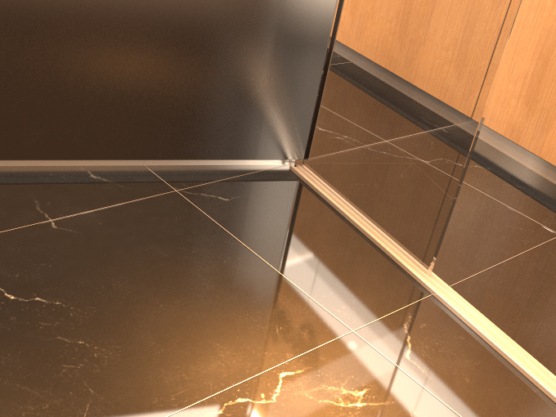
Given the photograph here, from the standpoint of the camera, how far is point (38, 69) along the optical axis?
2656 millimetres

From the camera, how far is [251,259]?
2.59 m

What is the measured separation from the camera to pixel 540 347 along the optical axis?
2449 millimetres

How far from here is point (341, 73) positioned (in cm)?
297

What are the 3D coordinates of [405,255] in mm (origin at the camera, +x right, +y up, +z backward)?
(480, -178, -2767)

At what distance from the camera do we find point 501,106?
383cm

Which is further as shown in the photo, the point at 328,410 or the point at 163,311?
the point at 163,311

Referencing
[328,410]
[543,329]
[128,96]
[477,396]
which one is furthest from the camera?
[128,96]

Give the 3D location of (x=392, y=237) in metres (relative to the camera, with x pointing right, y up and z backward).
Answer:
(0.44, -0.11, -2.82)

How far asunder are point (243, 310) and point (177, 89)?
1.02 metres

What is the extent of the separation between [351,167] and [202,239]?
72cm

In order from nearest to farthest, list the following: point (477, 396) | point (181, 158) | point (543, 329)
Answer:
point (477, 396), point (543, 329), point (181, 158)

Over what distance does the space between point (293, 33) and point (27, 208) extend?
125 cm

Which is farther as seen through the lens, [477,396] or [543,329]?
[543,329]

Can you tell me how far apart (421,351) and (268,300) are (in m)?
0.51

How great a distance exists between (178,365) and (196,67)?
130cm

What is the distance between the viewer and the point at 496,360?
2.34 metres

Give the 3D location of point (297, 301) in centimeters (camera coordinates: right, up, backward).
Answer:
(6, -31, -242)

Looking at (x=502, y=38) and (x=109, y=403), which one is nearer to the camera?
(x=109, y=403)

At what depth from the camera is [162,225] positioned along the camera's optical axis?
268cm

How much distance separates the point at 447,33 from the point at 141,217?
1.27 metres

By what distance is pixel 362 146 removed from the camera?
2.91 m

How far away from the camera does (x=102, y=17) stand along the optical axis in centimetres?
264
